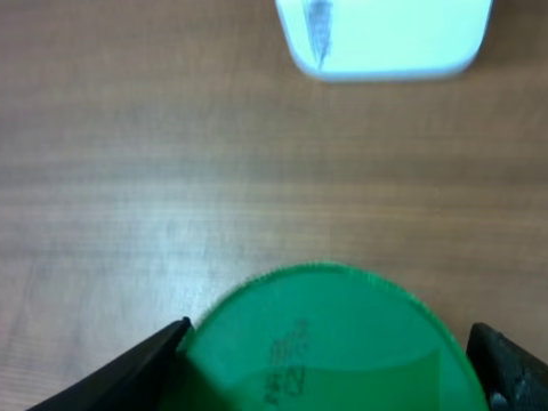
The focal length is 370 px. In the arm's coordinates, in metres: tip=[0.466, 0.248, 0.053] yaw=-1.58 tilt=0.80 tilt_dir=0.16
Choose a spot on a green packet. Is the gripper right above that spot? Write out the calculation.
Green packet: at (319, 340)
Spot straight below the gripper: (329, 340)
Error right in the picture ≈ 0.002 m
Error up in the picture ≈ 0.000 m
Picture right, in the arm's axes = (cos(yaw), sin(yaw)) = (cos(-1.58), sin(-1.58)) = (-0.009, -1.000)
Picture up, in the arm's axes = (-sin(yaw), cos(yaw)) = (1.000, -0.009)
Move = error right × picture right + error up × picture up = 0.002 × (-0.009, -1.000) + 0.000 × (1.000, -0.009) = (0.000, -0.002) m
New position = tip + move = (0.466, 0.248) + (0.000, -0.002) = (0.466, 0.246) m
Distance to move = √(0.000² + (-0.002)²) = 0.002 m
Lined up (within 0.02 m)? 0.002 < 0.02, so yes
